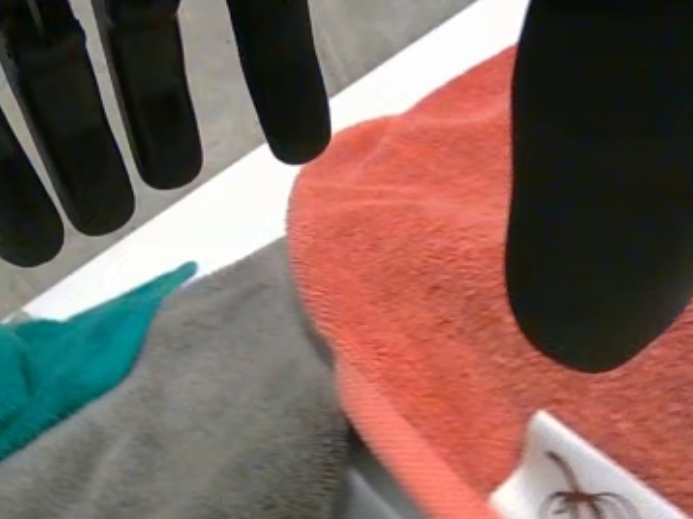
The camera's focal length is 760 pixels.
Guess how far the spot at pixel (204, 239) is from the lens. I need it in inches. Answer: 21.5 inches.
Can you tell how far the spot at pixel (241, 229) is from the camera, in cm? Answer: 53.5 centimetres.
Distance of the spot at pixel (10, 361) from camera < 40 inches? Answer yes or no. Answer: Yes.
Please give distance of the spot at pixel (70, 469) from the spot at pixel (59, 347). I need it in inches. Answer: 4.8 inches.
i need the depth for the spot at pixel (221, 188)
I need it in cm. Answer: 62.1 centimetres.
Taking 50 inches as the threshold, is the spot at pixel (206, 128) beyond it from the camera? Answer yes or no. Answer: No.
